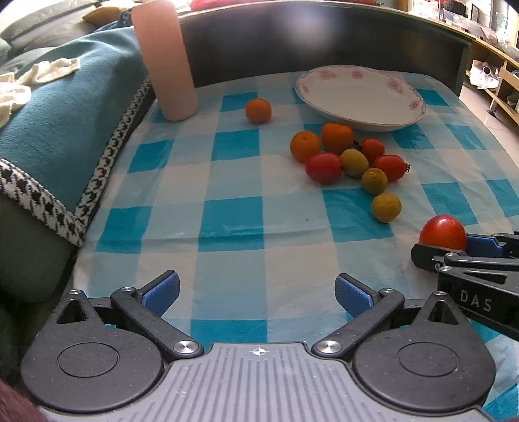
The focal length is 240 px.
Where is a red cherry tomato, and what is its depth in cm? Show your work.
Location: (323, 169)
Edges: (323, 152), (323, 184)
Apparent size = 184 − 152 = 32 px
Actual size ≈ 2.9 cm
Depth = focal length × actual size ÷ apparent size = 240 × 2.9 ÷ 32 = 21.8 cm
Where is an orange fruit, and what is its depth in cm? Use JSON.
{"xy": [305, 144], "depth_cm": 22.8}
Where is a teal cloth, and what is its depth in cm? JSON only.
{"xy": [74, 113], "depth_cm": 18.5}
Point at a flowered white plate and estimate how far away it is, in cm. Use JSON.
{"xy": [363, 98], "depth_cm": 29.4}
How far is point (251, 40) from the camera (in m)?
0.31
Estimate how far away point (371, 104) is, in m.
0.28
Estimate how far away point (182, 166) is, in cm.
25.9
